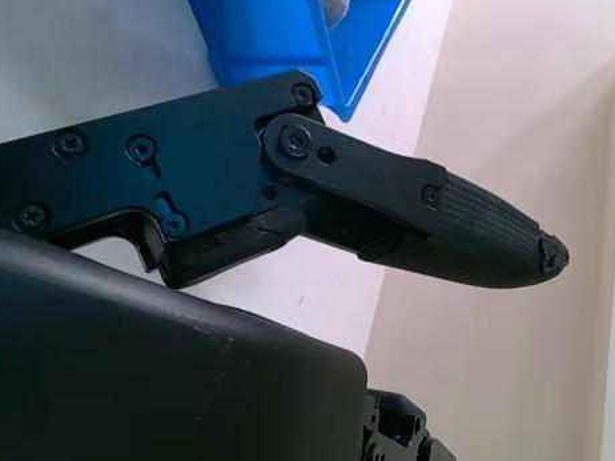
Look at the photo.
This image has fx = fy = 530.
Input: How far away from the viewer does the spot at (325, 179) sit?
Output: 3.2 inches.
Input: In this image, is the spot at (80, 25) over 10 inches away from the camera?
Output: No.
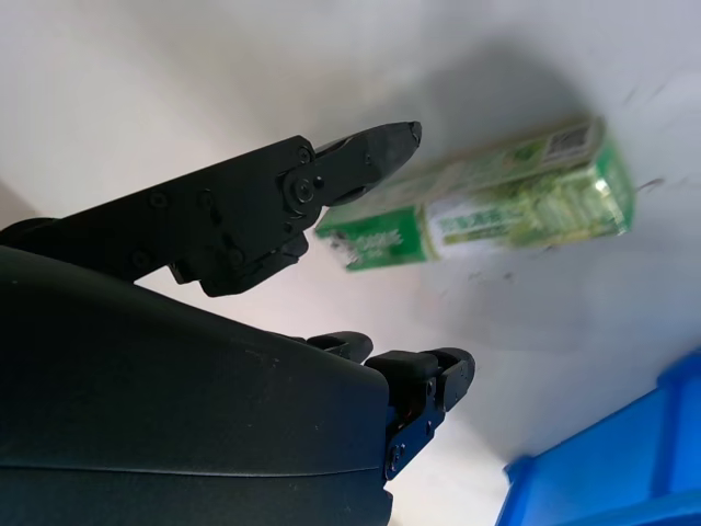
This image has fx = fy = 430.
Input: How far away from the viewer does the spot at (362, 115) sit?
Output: 8.5 inches.
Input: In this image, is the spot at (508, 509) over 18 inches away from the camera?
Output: No.
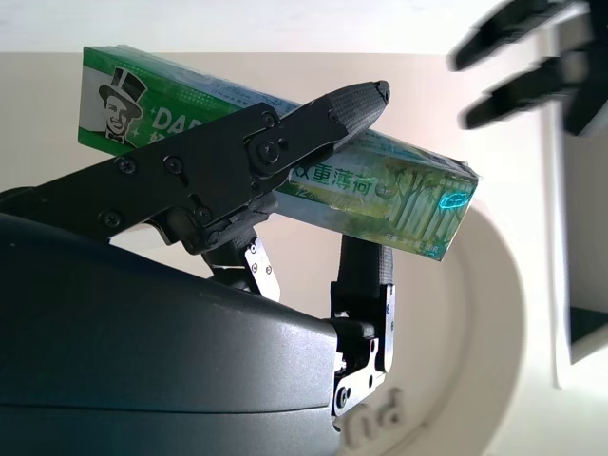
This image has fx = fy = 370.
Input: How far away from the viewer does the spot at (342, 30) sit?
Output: 17.3 inches.
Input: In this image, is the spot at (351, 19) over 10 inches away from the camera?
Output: Yes.
